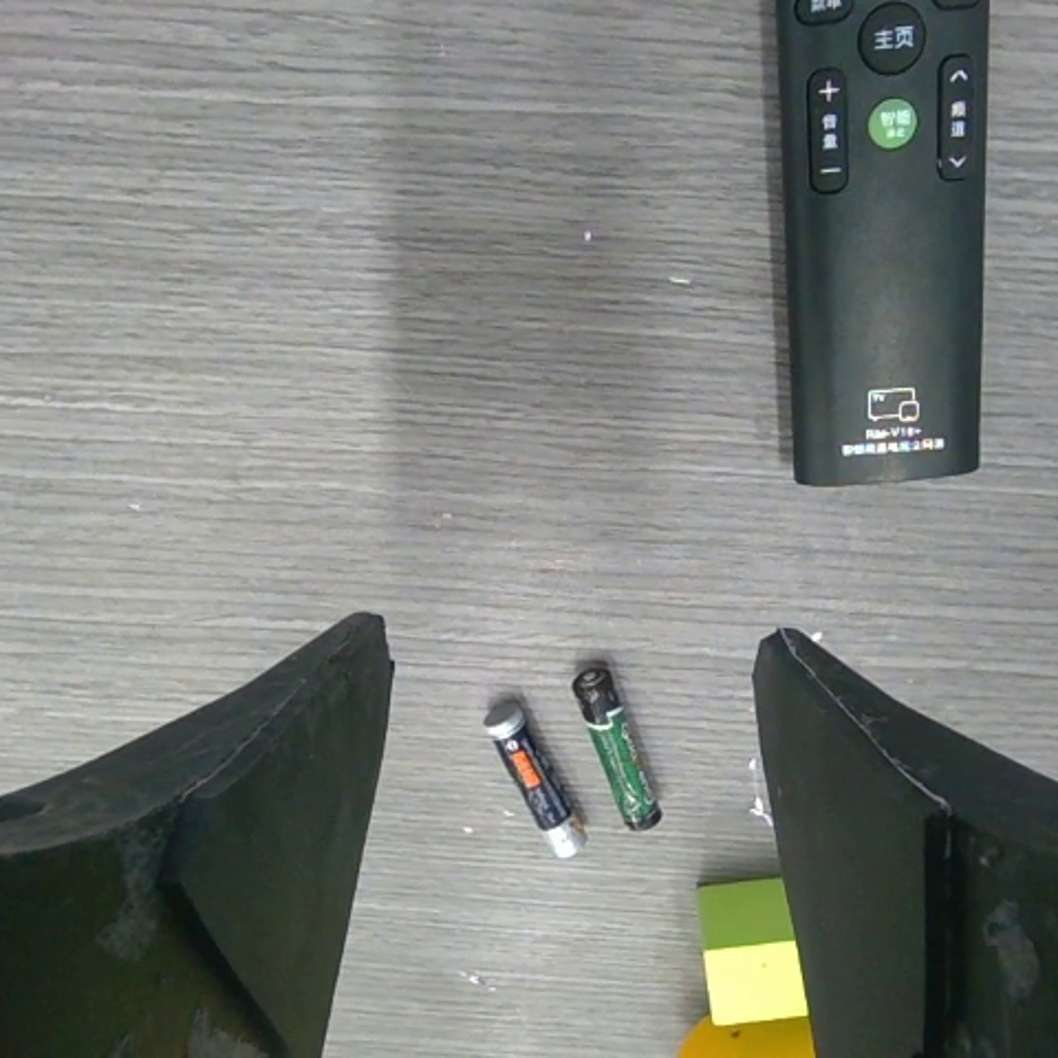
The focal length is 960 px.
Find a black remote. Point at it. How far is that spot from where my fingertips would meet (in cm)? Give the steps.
Where the fingertips would meet: at (569, 640), depth ~ 14.9 cm
Black remote: at (878, 60), depth ~ 17.8 cm
Ahead = object depth - fingertip depth = 17.8 - 14.9 = 2.9 cm
Right of the fingertips ~ 5.7 cm
Down from the fingertips ~ -10.6 cm
Total distance = sqrt(ahead**2 + right**2 + down**2) = sqrt(2.9**2 + 5.7**2 + (-10.6)**2) = 12.4 cm
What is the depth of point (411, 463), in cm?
22.0
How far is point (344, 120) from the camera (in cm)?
19.6
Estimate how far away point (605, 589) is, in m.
0.229
